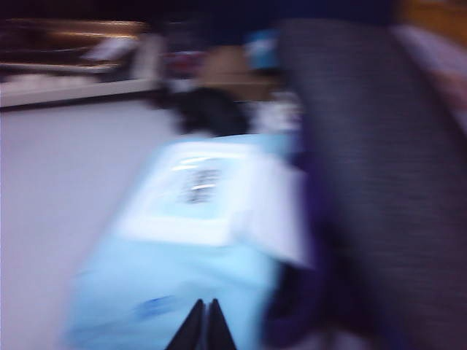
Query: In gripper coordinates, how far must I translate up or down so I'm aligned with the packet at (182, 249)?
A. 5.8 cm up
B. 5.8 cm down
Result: B.
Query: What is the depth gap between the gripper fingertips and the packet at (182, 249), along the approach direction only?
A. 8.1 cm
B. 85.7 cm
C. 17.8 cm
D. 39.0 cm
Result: A.
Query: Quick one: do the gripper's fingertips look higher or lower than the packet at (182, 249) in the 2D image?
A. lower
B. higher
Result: A.
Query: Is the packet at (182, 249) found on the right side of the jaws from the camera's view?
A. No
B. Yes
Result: A.
